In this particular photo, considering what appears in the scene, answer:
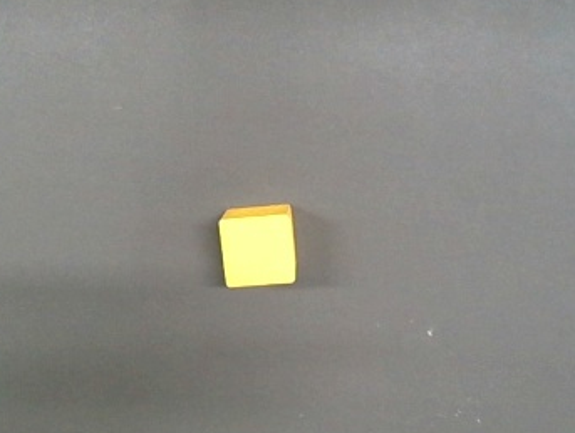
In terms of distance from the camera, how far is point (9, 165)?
503 mm

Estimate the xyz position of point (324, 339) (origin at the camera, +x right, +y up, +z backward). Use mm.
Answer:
(29, -99, -518)

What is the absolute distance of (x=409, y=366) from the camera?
0.52 meters

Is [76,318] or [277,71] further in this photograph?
[76,318]

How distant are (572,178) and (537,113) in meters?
0.06

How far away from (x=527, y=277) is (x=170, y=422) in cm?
31.1

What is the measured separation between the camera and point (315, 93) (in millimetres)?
488

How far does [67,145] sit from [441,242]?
298 mm

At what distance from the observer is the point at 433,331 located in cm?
51.4

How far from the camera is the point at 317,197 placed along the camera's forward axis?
500 mm

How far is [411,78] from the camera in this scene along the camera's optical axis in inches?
19.08

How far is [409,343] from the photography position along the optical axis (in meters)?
0.52

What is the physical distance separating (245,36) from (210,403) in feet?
0.96

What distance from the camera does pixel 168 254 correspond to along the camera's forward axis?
510 millimetres

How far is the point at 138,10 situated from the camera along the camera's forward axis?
483 millimetres

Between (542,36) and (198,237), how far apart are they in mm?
296

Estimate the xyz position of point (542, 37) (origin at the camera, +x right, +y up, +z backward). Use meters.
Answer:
(0.185, 0.130, -0.478)

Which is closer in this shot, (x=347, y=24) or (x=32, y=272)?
(x=347, y=24)

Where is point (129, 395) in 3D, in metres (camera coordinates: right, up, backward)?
(-0.131, -0.148, -0.529)

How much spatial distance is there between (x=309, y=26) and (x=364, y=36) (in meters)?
0.04
